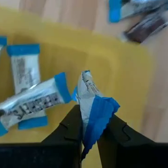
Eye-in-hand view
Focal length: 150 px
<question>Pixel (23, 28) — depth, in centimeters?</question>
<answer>Around 16.5 cm.</answer>
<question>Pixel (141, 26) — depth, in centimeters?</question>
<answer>Around 19.3 cm.</answer>
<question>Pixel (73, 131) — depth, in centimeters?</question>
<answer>Around 6.7 cm.</answer>
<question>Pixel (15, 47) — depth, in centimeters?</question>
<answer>Around 15.6 cm.</answer>
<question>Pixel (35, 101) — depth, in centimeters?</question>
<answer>Around 15.5 cm.</answer>
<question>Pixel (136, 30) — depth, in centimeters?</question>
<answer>Around 19.2 cm.</answer>
